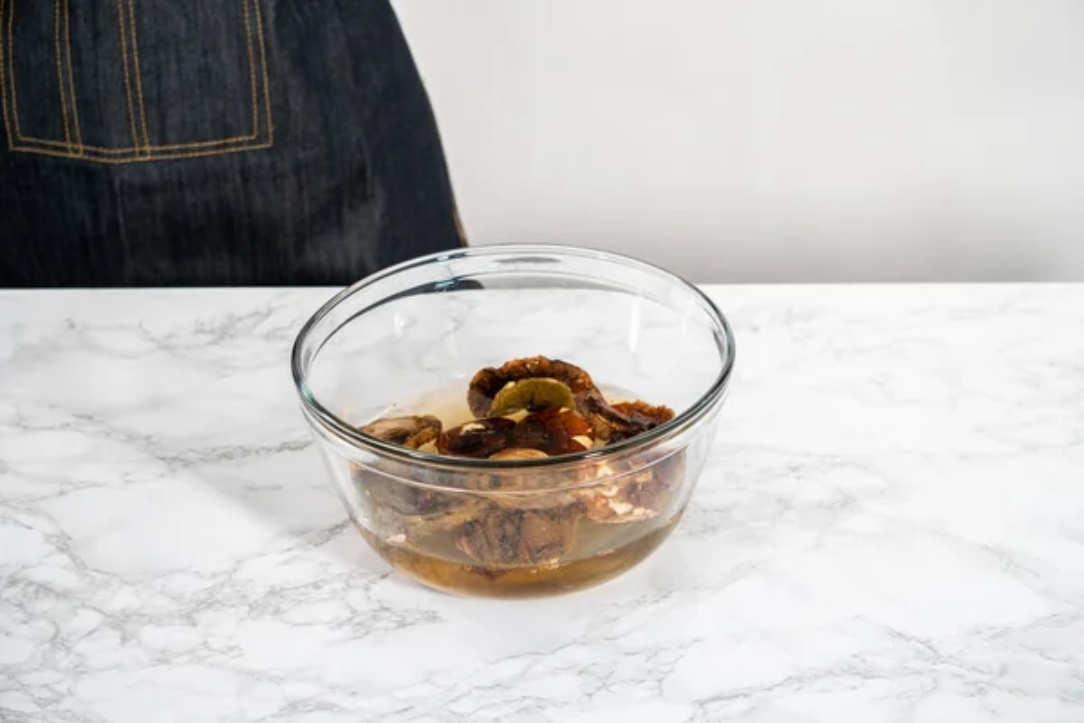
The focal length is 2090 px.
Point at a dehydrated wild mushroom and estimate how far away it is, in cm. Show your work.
Pixel: (523, 373)
Endpoints: (468, 389), (589, 375)
Size in pixels = √((589 - 468)² + (389 - 375)²) = 122 px
True size ≈ 6.0 cm
Distance = focal length · true size / size in pixels = 2090 · 6.0 / 122 = 102.8 cm
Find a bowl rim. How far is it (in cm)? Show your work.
Pixel: (504, 465)
Endpoints: (295, 375), (732, 356)
Size in pixels = √((732 - 295)² + (375 - 356)²) = 437 px
True size ≈ 19.7 cm
Distance = focal length · true size / size in pixels = 2090 · 19.7 / 437 = 94.2 cm
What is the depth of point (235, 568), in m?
0.994
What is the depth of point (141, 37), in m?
1.279
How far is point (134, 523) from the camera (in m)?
1.024
